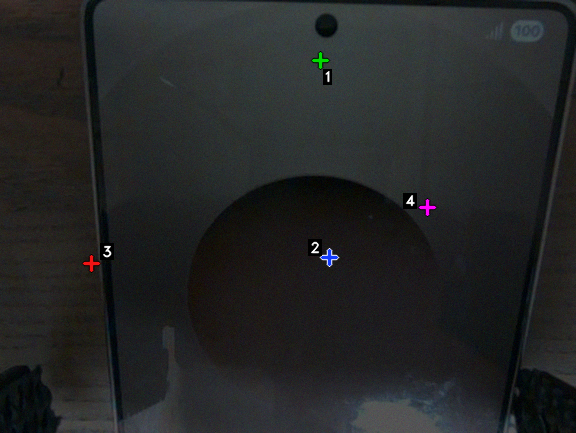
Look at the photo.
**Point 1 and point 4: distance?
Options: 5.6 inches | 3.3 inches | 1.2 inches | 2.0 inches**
1.2 inches

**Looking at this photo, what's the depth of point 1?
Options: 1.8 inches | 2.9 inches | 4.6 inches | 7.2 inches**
2.9 inches

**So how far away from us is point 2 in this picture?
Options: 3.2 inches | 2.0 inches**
3.2 inches

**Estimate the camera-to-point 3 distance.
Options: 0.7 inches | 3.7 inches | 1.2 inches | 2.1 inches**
3.7 inches

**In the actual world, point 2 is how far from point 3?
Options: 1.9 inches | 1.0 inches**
1.9 inches

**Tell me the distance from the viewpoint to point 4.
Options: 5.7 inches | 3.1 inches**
3.1 inches

